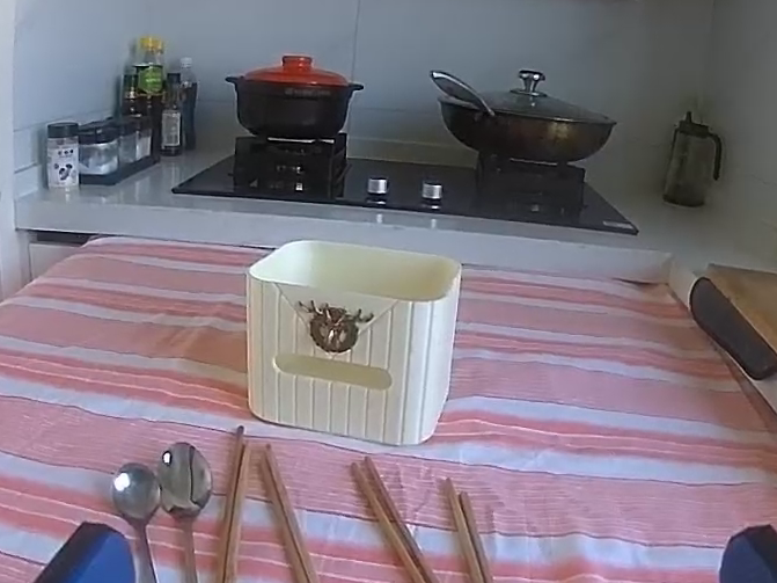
Which way should the wrist camera pan, left or right, to bring the black gas hob at x=265, y=170 to the middle of the image? Answer in JSON. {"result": "left"}
Is a small rightward camera yaw a good way to centre the metal spoon at x=137, y=485? Answer in JSON. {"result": "no"}
Suppose a cable pulls the black gas hob at x=265, y=170 and the metal spoon at x=137, y=485 toward the lens at the same speed. Does the metal spoon at x=137, y=485 arrive first? Answer in JSON. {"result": "yes"}
If this picture were rotated 90 degrees clockwise, which of the black gas hob at x=265, y=170 or the metal spoon at x=137, y=485 would be further left? Answer in JSON. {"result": "the metal spoon"}
At a constant speed, which of the metal spoon at x=137, y=485 or the black gas hob at x=265, y=170 would the camera reach sooner if heading straight for it? Answer in JSON. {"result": "the metal spoon"}
If you read the image row by row starting at the top edge, which of the metal spoon at x=137, y=485 or the black gas hob at x=265, y=170 comes up first? Answer in JSON. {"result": "the black gas hob"}
